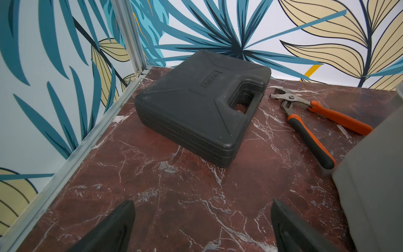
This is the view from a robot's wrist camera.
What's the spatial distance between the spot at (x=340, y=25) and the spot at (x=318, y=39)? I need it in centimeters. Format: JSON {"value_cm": 4.2}
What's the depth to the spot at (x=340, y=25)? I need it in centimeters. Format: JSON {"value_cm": 32.7}
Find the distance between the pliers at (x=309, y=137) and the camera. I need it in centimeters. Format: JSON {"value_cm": 24.7}
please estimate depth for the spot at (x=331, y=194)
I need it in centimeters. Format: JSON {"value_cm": 20.7}
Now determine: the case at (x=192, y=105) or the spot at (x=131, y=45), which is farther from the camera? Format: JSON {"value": "spot at (x=131, y=45)"}
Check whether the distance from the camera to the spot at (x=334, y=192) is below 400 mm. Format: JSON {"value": true}
